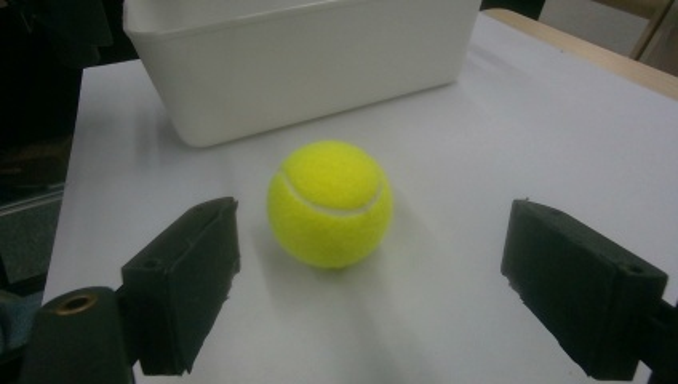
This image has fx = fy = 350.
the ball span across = 2.4 in
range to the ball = 6.2 in
